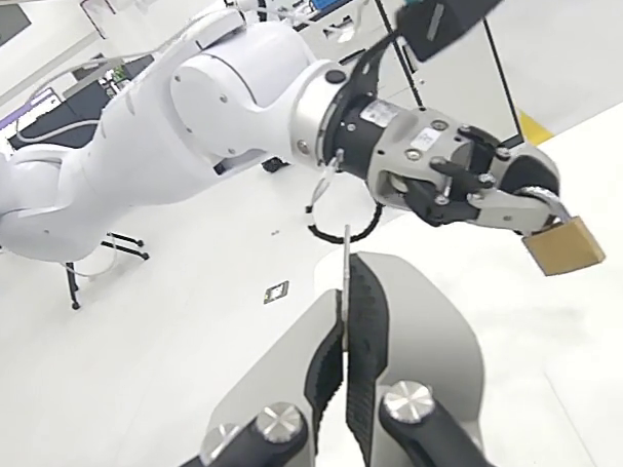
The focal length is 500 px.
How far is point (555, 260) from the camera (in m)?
0.331
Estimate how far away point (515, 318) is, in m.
0.427
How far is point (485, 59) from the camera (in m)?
1.838
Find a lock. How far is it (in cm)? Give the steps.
Position in the image: (563, 245)
Endpoints: (528, 248), (576, 217)
Apparent size = √((576 − 528)² + (248 − 217)²) = 57 px
True size ≈ 3.5 cm
Depth = focal length × true size / apparent size = 500 × 3.5 / 57 = 30.7 cm
